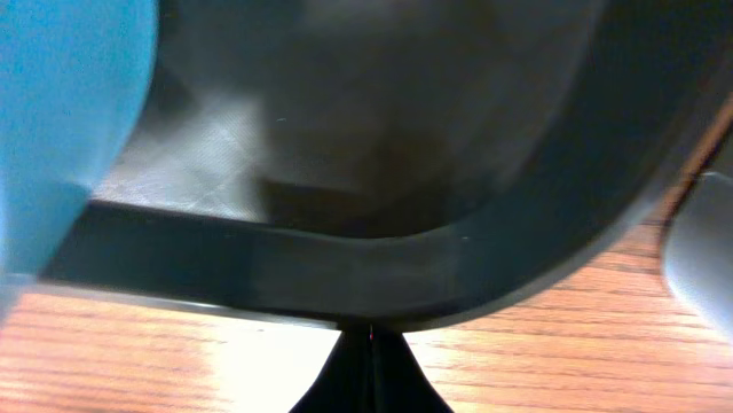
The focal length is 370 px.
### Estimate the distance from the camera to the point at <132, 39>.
Somewhere near 6.6 cm.

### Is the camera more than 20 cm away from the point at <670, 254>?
nope

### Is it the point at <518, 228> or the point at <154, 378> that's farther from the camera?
The point at <154, 378>.

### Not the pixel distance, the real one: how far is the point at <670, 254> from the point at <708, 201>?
It's about 1.5 cm.

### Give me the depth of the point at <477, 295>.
Maybe 8.2 cm.

